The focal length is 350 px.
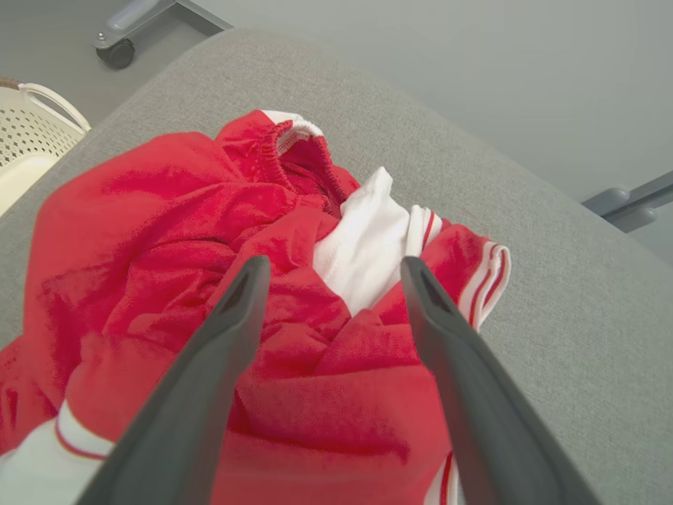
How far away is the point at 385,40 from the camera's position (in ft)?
1.873

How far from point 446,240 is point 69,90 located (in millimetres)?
779

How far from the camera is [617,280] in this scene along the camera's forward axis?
32.4cm

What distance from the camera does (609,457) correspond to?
0.244 m

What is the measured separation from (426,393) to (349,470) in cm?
3.7

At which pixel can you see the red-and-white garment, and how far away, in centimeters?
[178, 231], 17.2 centimeters

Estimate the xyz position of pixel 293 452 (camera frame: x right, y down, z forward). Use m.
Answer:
(-0.013, 0.062, 0.108)

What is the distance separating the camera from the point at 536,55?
484 millimetres

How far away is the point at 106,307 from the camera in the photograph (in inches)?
6.33

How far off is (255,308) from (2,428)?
0.167 metres

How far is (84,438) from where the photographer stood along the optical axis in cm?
11.7

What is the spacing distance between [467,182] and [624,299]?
0.188m

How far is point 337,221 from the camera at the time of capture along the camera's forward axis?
0.181 m

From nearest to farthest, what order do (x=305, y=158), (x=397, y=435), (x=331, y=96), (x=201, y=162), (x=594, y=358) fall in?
(x=397, y=435)
(x=201, y=162)
(x=305, y=158)
(x=594, y=358)
(x=331, y=96)

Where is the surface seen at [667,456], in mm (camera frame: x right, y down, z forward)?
(265, 164, 257)

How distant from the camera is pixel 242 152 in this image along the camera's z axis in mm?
216

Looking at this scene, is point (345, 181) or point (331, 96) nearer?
point (345, 181)

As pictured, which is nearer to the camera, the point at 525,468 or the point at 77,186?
the point at 525,468
